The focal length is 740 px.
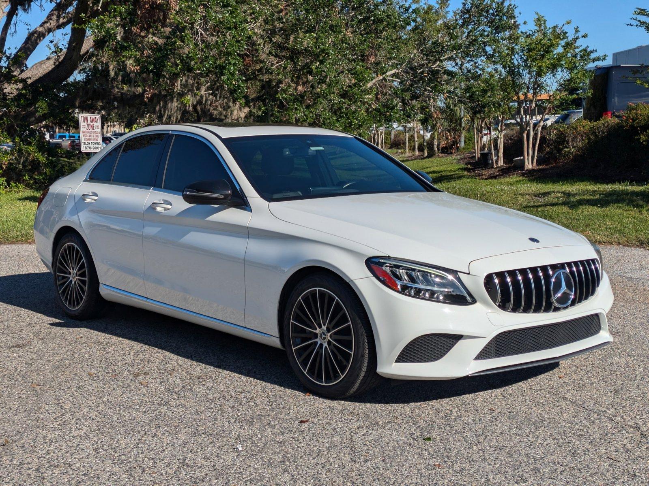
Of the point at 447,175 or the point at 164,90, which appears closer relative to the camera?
the point at 164,90

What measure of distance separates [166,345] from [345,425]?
2216mm

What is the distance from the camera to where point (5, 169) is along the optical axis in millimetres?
20734

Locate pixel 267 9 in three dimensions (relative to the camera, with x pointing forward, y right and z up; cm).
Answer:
(1845, -141, 580)

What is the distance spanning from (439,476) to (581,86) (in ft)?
64.5

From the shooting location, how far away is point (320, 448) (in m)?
3.89

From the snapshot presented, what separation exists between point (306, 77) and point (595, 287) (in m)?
15.2

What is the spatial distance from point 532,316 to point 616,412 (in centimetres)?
76

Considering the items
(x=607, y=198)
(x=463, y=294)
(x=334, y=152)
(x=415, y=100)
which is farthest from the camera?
(x=415, y=100)

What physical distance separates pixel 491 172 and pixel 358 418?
19524 millimetres

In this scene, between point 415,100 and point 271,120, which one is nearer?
point 271,120

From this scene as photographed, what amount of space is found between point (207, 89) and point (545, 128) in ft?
34.1

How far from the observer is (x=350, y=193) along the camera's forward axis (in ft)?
17.7

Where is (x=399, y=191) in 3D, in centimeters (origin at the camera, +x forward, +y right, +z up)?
(566, 57, 39)

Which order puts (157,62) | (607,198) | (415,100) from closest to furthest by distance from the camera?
(607,198), (157,62), (415,100)

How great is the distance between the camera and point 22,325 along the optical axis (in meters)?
6.61

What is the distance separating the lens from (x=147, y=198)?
19.3ft

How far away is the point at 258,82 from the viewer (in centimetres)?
1898

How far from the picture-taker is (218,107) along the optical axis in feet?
77.9

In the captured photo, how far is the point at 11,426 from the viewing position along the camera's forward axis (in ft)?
14.1

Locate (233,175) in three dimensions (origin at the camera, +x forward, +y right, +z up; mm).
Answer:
(5285, -649, 479)

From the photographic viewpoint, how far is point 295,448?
3.90 m

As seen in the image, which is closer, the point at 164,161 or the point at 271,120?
the point at 164,161
